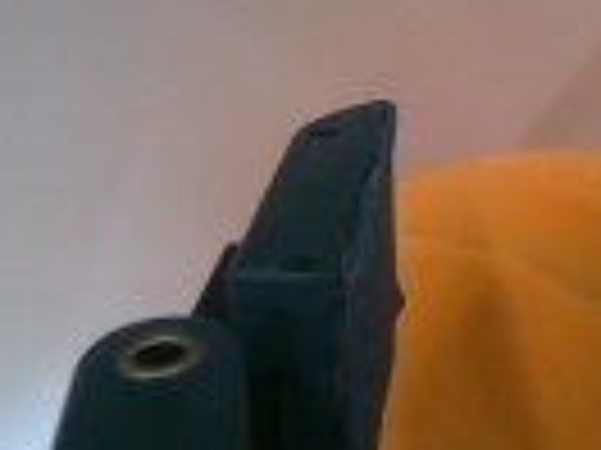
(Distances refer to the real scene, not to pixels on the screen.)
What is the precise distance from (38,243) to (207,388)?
0.387ft

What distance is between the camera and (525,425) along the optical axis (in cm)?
10.8

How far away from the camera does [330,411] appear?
0.076 m

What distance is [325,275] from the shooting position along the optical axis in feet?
0.240

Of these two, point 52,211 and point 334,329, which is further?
point 52,211

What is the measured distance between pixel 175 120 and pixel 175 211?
0.025 m

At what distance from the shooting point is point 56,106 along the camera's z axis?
0.495 ft

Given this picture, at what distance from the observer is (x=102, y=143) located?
0.531 feet

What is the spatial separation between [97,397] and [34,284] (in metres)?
0.126

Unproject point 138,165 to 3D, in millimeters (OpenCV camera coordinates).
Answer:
(-25, -10, 169)

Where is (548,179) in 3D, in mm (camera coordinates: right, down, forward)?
(31, -6, 121)

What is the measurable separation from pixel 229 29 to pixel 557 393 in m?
0.071

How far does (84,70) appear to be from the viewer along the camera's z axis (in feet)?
0.479

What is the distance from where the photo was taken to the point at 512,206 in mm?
118

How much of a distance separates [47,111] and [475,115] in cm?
8.1

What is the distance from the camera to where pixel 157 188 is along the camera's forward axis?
17.7cm

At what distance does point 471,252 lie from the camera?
11.5 centimetres

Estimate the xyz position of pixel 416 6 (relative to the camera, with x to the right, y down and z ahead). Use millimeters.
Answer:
(19, -35, 157)
